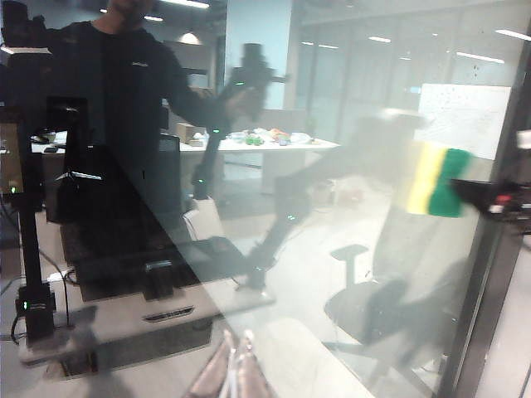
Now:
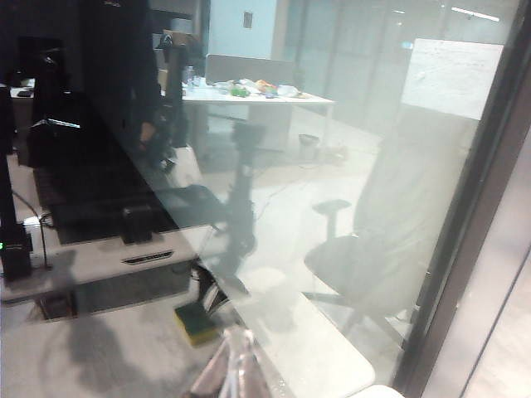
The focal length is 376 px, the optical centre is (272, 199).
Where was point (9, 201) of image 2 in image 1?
[36, 257]
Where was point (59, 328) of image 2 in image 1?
[77, 386]
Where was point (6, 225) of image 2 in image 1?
[31, 283]
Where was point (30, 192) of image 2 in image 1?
[56, 249]
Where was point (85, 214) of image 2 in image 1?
[105, 266]
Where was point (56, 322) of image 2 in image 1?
[74, 378]
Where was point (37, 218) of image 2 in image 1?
[61, 274]
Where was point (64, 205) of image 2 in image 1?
[86, 258]
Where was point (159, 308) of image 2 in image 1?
[178, 363]
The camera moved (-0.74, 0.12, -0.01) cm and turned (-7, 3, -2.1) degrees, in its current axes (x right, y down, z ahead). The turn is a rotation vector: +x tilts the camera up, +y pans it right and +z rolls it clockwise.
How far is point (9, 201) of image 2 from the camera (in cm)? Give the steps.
Same point in image 1: (36, 257)
Lens distortion: small
Corrected for the turn = (36, 257) rotated by (7, -3, 2.1) degrees = (9, 203)
Disparity in y = 203 - 201 = 2 px, too small to triangulate
Estimated depth ~ 87.7 cm
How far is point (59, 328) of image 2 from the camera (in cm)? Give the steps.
Same point in image 1: (77, 386)
Lens distortion: small
Corrected for the turn = (77, 386) rotated by (7, -3, 2.1) degrees = (56, 329)
Disparity in x = 56 - 59 = -3 px, too small to triangulate
Estimated depth ~ 85.8 cm
